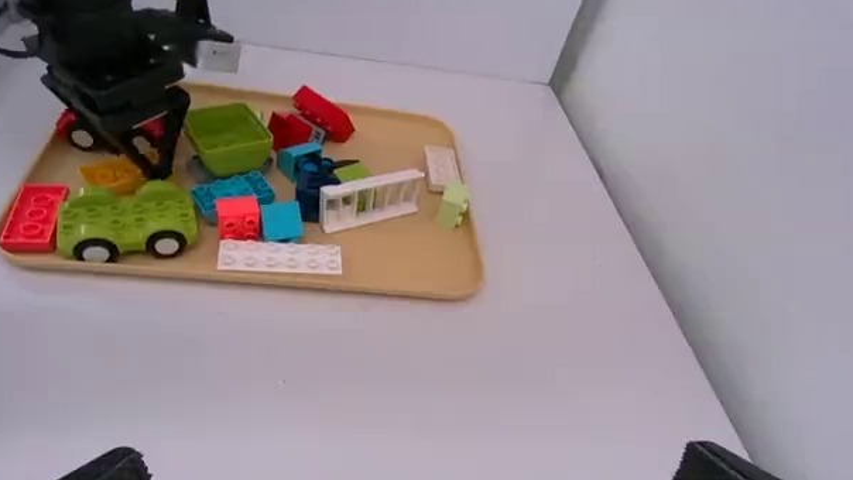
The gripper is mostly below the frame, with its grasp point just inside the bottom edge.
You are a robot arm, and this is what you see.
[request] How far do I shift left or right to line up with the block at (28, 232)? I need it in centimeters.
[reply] left by 28.2 cm
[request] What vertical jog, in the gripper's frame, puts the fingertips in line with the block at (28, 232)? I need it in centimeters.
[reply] down by 7.6 cm
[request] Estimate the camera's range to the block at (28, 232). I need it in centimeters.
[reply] approx. 40.2 cm
